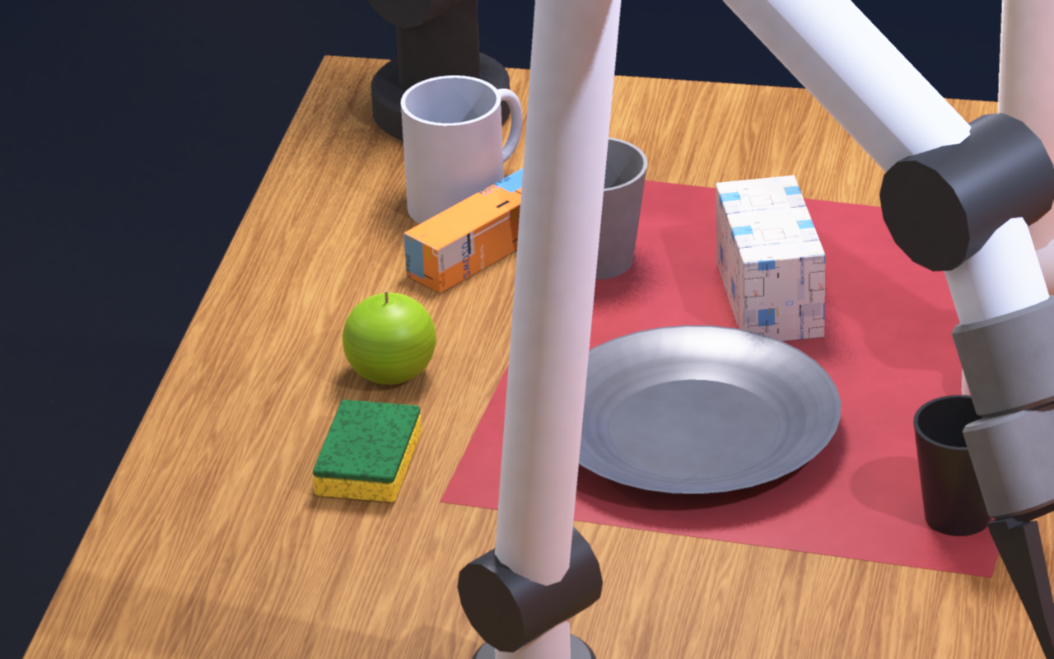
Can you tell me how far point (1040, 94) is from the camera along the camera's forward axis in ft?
8.615

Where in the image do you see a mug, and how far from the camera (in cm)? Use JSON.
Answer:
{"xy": [454, 141], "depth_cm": 300.0}

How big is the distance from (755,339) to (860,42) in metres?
0.846

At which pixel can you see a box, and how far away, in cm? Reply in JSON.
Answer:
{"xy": [771, 258], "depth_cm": 285.1}

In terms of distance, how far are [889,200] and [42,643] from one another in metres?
0.844

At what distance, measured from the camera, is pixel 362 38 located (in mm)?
4985

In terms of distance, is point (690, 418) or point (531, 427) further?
point (690, 418)

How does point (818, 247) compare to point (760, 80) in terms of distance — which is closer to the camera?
point (818, 247)

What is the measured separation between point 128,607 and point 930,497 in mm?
590

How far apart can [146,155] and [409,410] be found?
6.617ft

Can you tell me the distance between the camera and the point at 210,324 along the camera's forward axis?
2.942 metres

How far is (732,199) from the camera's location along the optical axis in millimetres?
2926

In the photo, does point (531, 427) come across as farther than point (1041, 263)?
No

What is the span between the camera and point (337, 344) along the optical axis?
9.552 feet

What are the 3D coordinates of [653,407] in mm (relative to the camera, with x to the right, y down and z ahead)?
(98, 60, 2815)

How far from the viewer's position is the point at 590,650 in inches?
99.25

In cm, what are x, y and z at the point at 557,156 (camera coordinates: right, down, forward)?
(1.9, -10.6, 221.2)

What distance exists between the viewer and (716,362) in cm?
285.3

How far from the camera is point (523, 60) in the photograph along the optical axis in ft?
16.135
